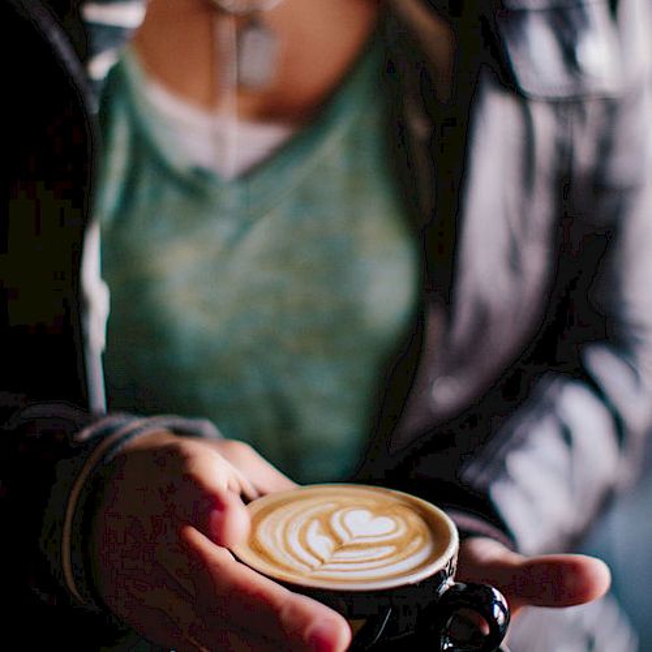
Question: how far behind the espresso drink at (348, 537), depth-wise, is the spot at pixel (430, 376)? No need to be exact.
Answer: 25 cm

Question: how far behind the ceramic cup rim at (354, 584), depth-wise, is the spot at pixel (20, 215)? No need to be exact.
Answer: 26 cm

Question: How far does the camera sit from the spot at pixel (99, 286)? No need to be exact.
Answer: 72 cm

Question: From this vantage point, how far off is the necklace pendant at (256, 55)? No need to be exact.
Answer: 75 cm

